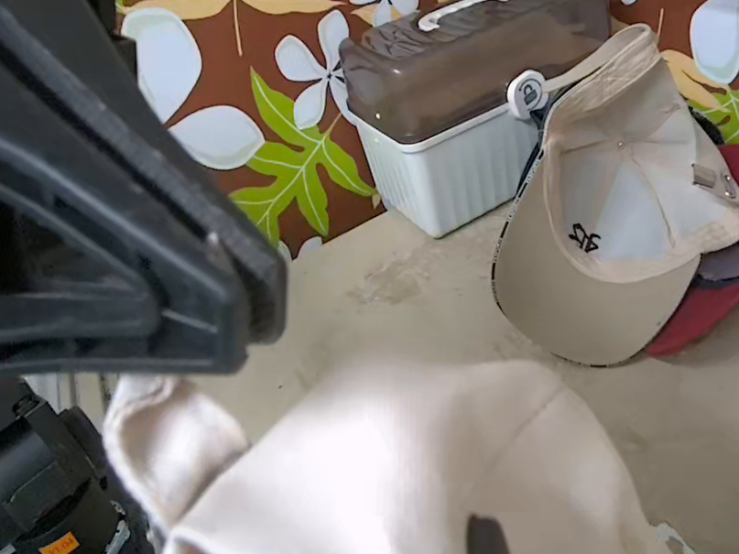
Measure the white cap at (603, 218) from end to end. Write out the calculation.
Actual size ≈ 24.5 cm
Edges: (512, 322), (693, 118)
Size in the image = √((693 − 512)² + (322 − 118)²) = 273 px
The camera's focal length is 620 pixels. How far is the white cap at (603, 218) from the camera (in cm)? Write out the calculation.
Depth = focal length × actual size ÷ size in the image = 620 × 24.5 ÷ 273 = 55.6 cm
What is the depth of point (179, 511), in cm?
9.7
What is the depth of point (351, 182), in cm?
87.4
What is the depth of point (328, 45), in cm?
78.7
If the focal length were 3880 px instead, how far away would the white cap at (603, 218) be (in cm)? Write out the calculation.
Depth = focal length × actual size ÷ size in the image = 3880 × 24.5 ÷ 273 = 348.2 cm
